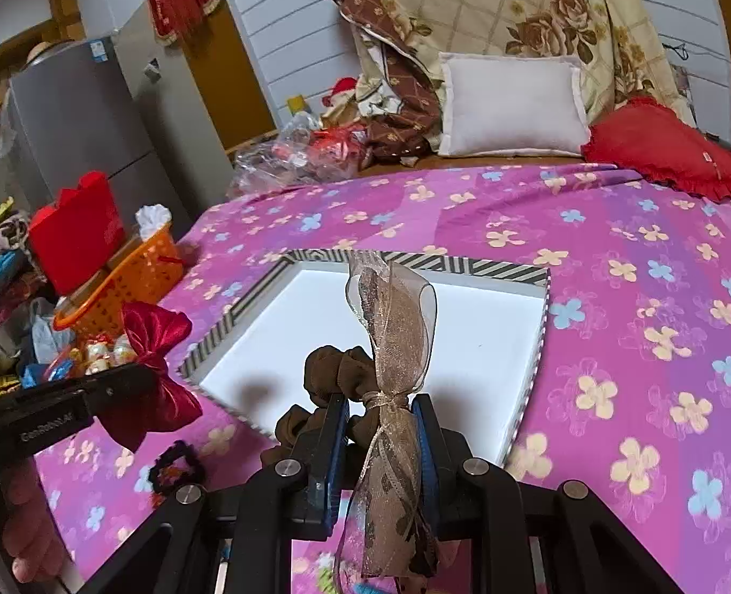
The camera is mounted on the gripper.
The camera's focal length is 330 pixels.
The spot at pixel (426,274) from the spot at pixel (657,301), distance? (in millimeters)
Answer: 253 mm
Estimate how far from the lens the spot at pixel (189,147) is. (in millimeters)
Answer: 1407 mm
does the camera sit more than 700 mm from the spot at pixel (586,167)
Yes or no?
Answer: no
